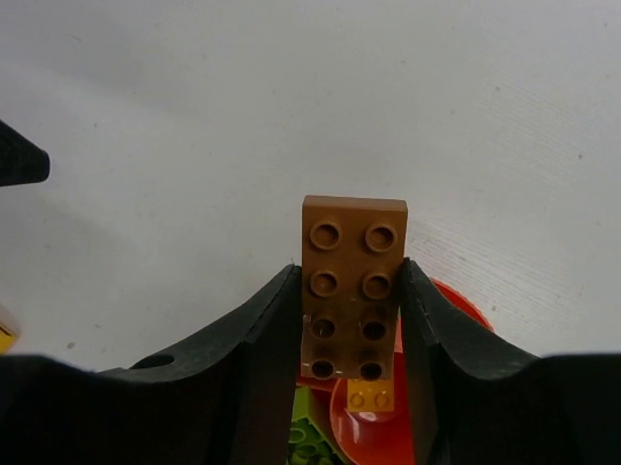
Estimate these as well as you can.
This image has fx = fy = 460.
Prompt: From the tips of the fingers, how far is it to the brown two-by-four brick at [356, 227] (centimeters)? Reply in plain English.
Response: Close to 2.0 centimetres.

Prompt: What's the left-right separation from the fingertips to the bowl at [383, 442] (centimeters)? Reply in plain English.
Response: It comes to 1.3 centimetres to the right.

